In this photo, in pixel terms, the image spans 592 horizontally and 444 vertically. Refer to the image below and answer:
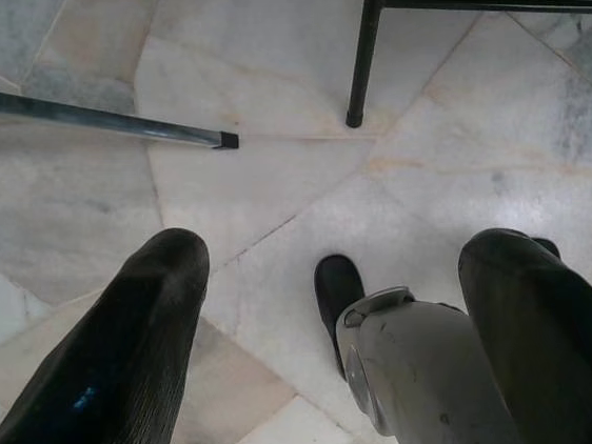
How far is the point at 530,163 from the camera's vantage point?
0.600 m

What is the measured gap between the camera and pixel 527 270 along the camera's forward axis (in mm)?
76

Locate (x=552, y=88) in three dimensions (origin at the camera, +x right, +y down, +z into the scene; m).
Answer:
(0.371, -0.193, 0.601)

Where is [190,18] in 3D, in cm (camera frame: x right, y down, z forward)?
(-14.7, -28.3, 58.9)

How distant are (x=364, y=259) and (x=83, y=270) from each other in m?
0.395

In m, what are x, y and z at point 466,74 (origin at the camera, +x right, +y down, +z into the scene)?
(0.244, -0.212, 0.599)

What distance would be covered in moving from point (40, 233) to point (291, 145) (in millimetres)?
371

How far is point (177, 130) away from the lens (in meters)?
0.529

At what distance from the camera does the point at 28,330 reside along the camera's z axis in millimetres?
582

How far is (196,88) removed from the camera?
0.591m

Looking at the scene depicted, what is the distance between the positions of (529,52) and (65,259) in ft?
2.362

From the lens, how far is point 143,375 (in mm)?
60

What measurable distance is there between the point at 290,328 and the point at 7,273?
1.324 ft

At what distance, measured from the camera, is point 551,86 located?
0.600 metres

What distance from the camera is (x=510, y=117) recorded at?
1.969 feet

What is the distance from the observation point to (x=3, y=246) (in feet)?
1.925

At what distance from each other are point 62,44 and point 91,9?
0.204 ft

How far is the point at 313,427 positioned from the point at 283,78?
500 millimetres
